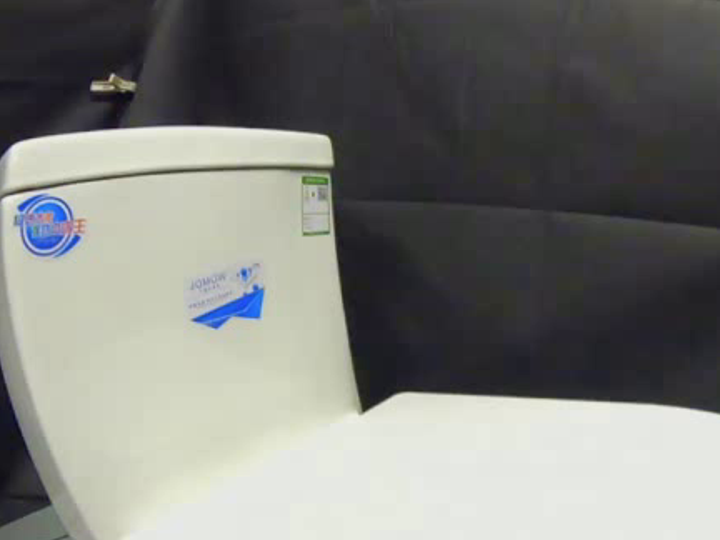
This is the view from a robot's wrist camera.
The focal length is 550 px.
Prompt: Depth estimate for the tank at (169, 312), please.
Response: 37.9 cm

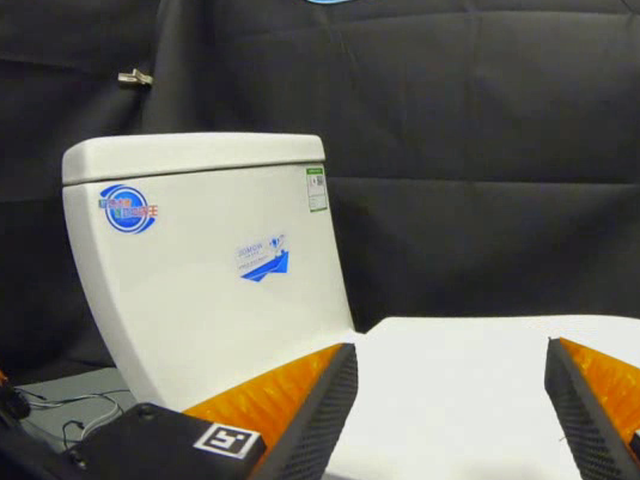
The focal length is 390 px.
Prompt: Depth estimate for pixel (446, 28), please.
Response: 64.3 cm

